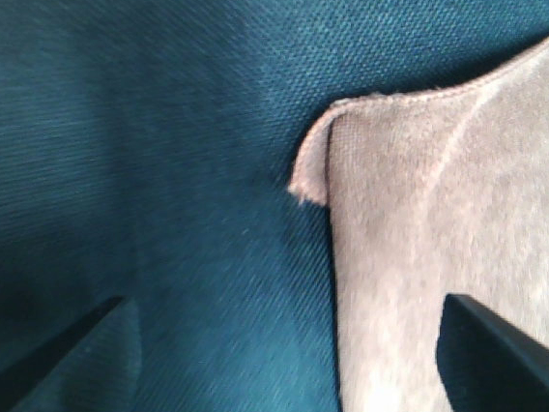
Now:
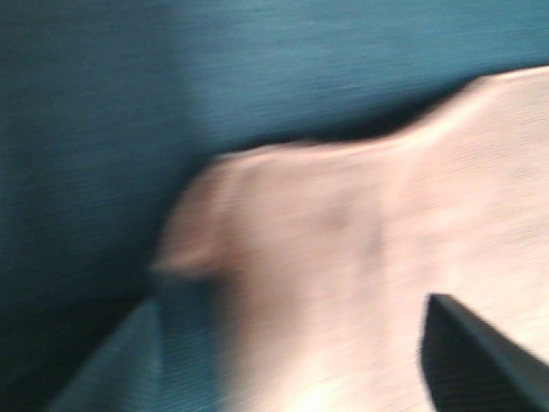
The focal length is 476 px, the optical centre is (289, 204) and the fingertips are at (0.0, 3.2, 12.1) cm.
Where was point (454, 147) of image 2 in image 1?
[518, 96]
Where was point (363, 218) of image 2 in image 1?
[435, 157]
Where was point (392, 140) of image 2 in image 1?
[466, 88]
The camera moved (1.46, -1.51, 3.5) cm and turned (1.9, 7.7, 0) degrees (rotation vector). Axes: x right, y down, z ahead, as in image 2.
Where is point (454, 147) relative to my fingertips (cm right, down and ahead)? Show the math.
Match in image 1: (518, 96)
Lens distortion: small
With the camera's turn undone = (518, 96) rotated by (-1.9, -7.7, 0) degrees = (442, 118)
Parallax in y = 118 − 147 = -29 px
Pixels from centre = 118 − 204 = -86 px
Depth = (focal length × move down − pixels from centre × move ahead) / parallax = (476 × (-1.51) − (-86) × 3.5) / (-29) = (-718.76 − (-301)) / (-29) = -417.76 / (-29) = 14.4 cm
Right of the camera = (x − centre x) × depth / focal length = (454 − 289) × 14.4 / 476 = 5.0 cm
Down from the camera = (y − centre y) × depth / focal length = (147 − 204) × 14.4 / 476 = -1.7 cm
Offset = (right, down, depth) − fingertips = (5.0, -1.7, 14.4) − (0.0, 3.2, 12.1) = (5.0, -4.9, 2.3) cm
Between the fingers? no
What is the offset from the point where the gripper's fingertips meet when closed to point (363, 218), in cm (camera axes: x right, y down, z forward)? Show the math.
Match in image 1: (435, 157)
Lens distortion: small
With the camera's turn undone = (435, 157) rotated by (-1.9, -7.7, 0) degrees = (367, 174)
Parallax in y = 174 − 218 = -44 px
Pixels from centre = 174 − 204 = -30 px
Depth = (focal length × move down − pixels from centre × move ahead) / parallax = (476 × (-1.51) − (-30) × 3.5) / (-44) = (-718.76 − (-105)) / (-44) = -613.76 / (-44) = 13.9 cm
Right of the camera = (x − centre x) × depth / focal length = (363 − 289) × 13.9 / 476 = 2.2 cm
Down from the camera = (y − centre y) × depth / focal length = (218 − 204) × 13.9 / 476 = 0.4 cm
Offset = (right, down, depth) − fingertips = (2.2, 0.4, 13.9) − (0.0, 3.2, 12.1) = (2.2, -2.8, 1.8) cm
Between the fingers? no
